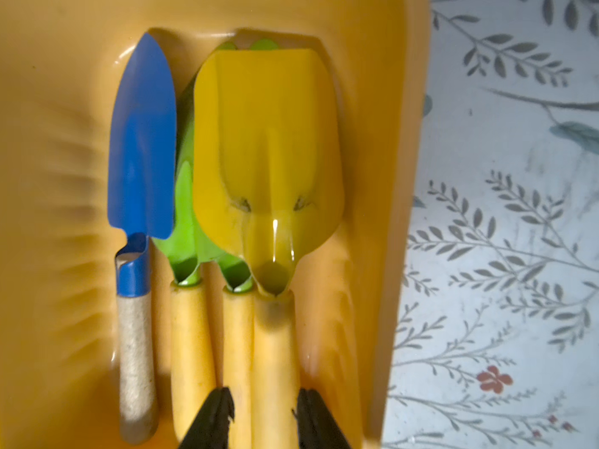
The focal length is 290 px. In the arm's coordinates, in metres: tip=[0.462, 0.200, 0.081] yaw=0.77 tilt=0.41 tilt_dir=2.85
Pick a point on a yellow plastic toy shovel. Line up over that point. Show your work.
Yellow plastic toy shovel: pixel (268, 186)
Where the gripper would land: (277, 374)
Offset right in the picture ≈ -0.005 m
Offset up in the picture ≈ 0.069 m
Picture right, in the arm's axes = (cos(yaw), sin(yaw)) = (cos(0.77), sin(0.77)) = (0.718, 0.696)
Picture up, in the arm's axes = (-sin(yaw), cos(yaw)) = (-0.696, 0.718)
Move = offset right × picture right + offset up × picture up = -0.005 × (0.718, 0.696) + 0.069 × (-0.696, 0.718) = (-0.052, 0.046) m
Goal = tip + move = (0.462, 0.200) + (-0.052, 0.046) = (0.410, 0.246) m
Length of the move = √((-0.052)² + 0.046²) = 0.069 m
Lined up to begin with (within 0.02 m)? 0.069 ≥ 0.02, so no
